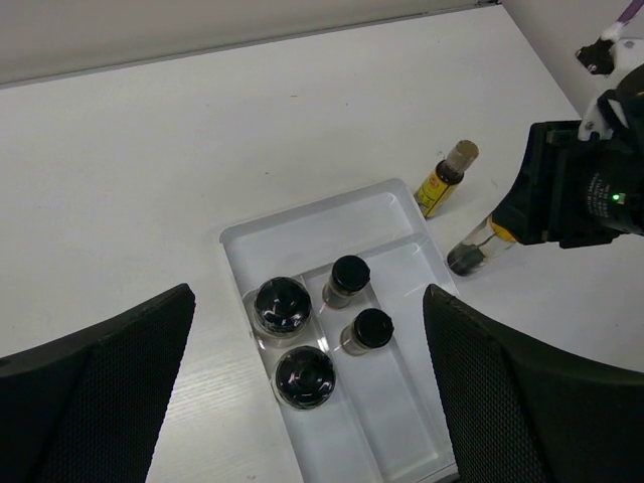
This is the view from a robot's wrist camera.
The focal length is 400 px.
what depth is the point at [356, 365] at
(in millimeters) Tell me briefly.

It's about 493 mm away.

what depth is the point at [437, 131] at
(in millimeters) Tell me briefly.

It's about 647 mm away.

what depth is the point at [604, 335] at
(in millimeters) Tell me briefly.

It's about 553 mm away.

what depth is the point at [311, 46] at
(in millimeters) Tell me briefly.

It's about 679 mm away.

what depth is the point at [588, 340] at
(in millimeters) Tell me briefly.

It's about 547 mm away.

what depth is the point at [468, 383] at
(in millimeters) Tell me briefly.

It's about 101 mm away.

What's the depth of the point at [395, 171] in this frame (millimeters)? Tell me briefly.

608 mm from the camera.

